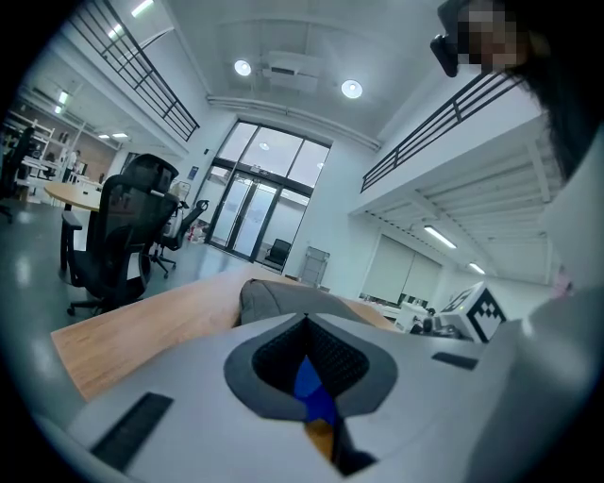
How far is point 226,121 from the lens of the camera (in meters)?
3.772

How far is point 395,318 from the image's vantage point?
396.1 cm

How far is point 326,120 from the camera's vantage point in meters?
3.531

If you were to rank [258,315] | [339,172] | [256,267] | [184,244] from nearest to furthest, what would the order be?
[258,315] < [256,267] < [184,244] < [339,172]

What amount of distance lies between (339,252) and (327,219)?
1.014 metres

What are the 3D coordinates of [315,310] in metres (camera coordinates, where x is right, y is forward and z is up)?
(0.024, 0.262, -0.133)

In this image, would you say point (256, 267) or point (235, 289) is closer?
point (235, 289)

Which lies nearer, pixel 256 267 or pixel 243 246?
pixel 256 267

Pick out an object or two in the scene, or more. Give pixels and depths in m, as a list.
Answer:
- backpack (274,296): 0.301 m

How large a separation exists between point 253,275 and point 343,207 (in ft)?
12.457

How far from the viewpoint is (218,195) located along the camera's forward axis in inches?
160.69

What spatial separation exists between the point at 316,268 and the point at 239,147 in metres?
4.780

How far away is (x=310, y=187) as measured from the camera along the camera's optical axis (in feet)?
13.745

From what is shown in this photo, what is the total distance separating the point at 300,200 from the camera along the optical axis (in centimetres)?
425.9

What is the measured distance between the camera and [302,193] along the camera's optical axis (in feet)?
13.825

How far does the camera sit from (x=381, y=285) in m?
4.213

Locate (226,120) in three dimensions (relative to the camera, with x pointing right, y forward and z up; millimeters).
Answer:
(-2709, 3775, 4336)

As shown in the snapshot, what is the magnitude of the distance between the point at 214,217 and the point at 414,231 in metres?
6.266
